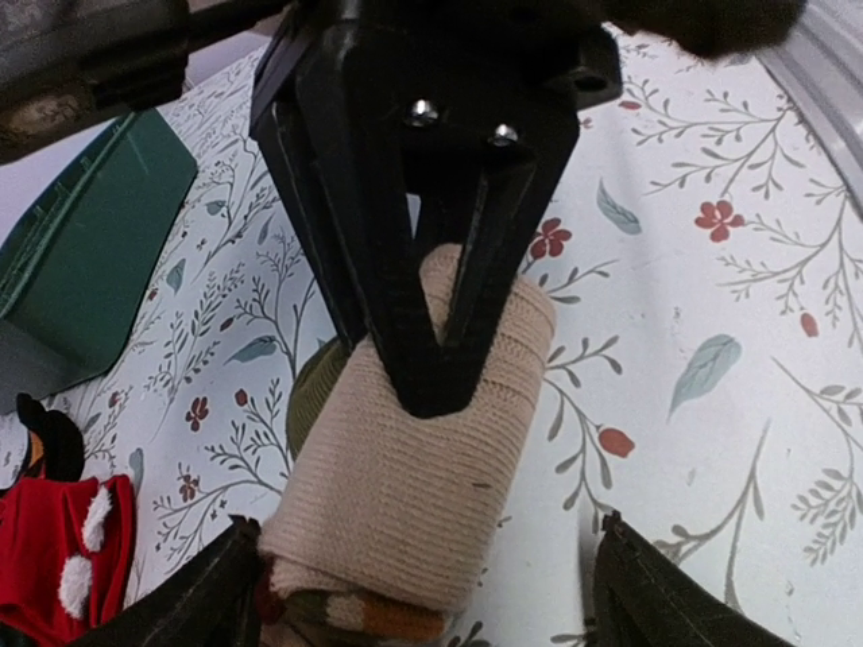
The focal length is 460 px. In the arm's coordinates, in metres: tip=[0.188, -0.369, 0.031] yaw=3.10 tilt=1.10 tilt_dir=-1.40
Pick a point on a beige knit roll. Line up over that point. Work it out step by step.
Beige knit roll: pixel (405, 471)
Going straight down, the gripper lands at: (428, 549)
Offset right in the image ≈ 0.002 m
Offset up in the image ≈ 0.014 m
Image right, in the arm's axes = (cos(yaw), sin(yaw)) = (cos(3.10), sin(3.10)) = (-0.999, 0.042)
Image up, in the arm's axes = (-sin(yaw), cos(yaw)) = (-0.042, -0.999)
Move = offset right · image right + offset up · image up = 0.002 · (-0.999, 0.042) + 0.014 · (-0.042, -0.999) = (-0.003, -0.014) m
New position = tip + move = (0.188, -0.369) + (-0.003, -0.014) = (0.185, -0.383) m
Distance to move = √((-0.003)² + (-0.014)²) = 0.014 m
Lined up to begin with (within 0.02 m)? 0.014 < 0.02, so yes
